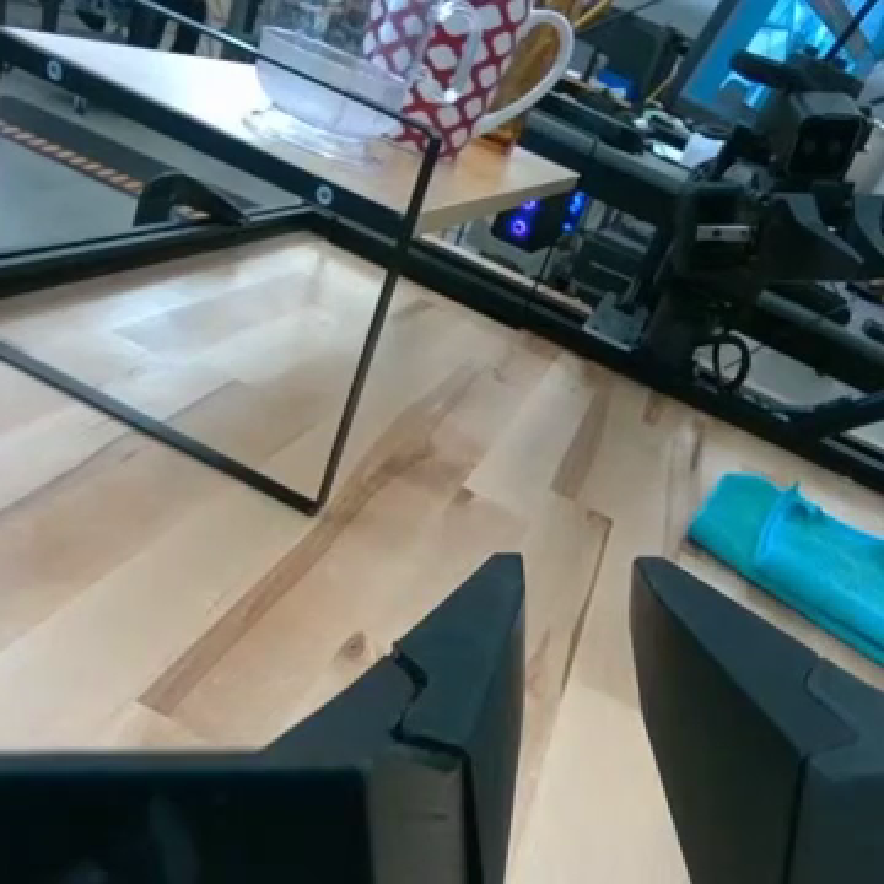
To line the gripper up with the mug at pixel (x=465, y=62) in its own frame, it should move 0.04 metres to the left and 0.11 metres up.
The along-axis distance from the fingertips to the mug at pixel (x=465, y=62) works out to 0.39 metres.
